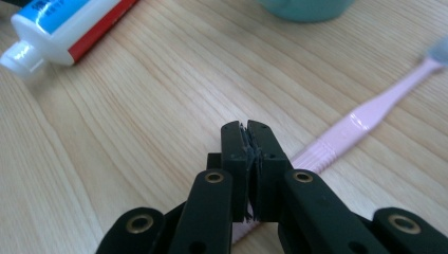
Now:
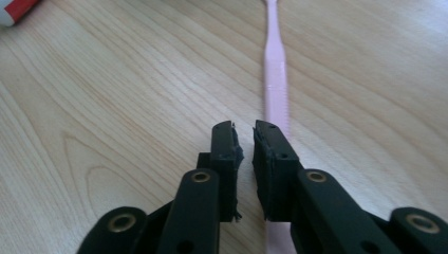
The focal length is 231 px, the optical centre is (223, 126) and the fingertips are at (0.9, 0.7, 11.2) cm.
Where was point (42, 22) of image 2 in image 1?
[103, 62]
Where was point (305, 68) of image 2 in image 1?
out of view
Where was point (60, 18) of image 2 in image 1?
[122, 58]
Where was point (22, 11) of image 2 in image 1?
[83, 50]
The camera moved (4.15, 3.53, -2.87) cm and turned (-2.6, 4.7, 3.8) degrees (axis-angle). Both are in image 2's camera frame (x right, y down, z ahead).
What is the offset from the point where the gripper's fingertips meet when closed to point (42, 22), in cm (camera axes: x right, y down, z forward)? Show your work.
In image 1: (103, 62)
Lens distortion: small
Corrected for the turn = (103, 62) rotated by (2.6, -4.7, -3.8) degrees = (71, 56)
Shift in y = 56 − 22 = 34 px
Pixels from centre = 56 − 126 = -70 px
Depth = (focal length × move down − pixels from centre × move ahead) / shift = (231 × 3.53 − (-70) × (-2.87)) / 34 = (815.43 − 200.9) / 34 = 614.53 / 34 = 18.1 cm
Right of the camera ≈ -14.4 cm
Down from the camera ≈ -8.2 cm
From the fingertips = (right, down, depth) − fingertips = (-14.4, -8.2, 18.1) − (0.9, 0.7, 11.2) = (-15.3, -8.9, 6.9) cm
Between the fingers? no
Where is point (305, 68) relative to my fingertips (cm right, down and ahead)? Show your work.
In image 1: out of view, so can't triangulate
Depth ≈ 13.7 cm
Right of the camera = (x − centre x) × depth / focal length = (305 − 223) × 13.7 / 231 = 4.9 cm
Down from the camera = (y − centre y) × depth / focal length = (68 − 126) × 13.7 / 231 = -3.4 cm
From the fingertips = (right, down, depth) − fingertips = (4.9, -3.4, 13.7) − (0.9, 0.7, 11.2) = (4.0, -4.1, 2.5) cm
Between the fingers? no
